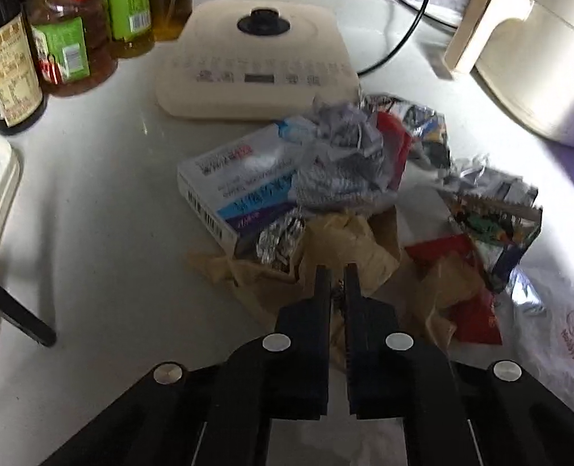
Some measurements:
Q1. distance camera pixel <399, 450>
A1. Approximately 0.142 metres.

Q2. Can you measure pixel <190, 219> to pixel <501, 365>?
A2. Approximately 0.192 metres.

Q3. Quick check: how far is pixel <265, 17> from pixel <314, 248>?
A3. Approximately 0.278 metres.

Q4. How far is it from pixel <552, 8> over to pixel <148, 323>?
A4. Approximately 0.432 metres.

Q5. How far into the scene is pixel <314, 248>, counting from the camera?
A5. Approximately 0.157 metres.

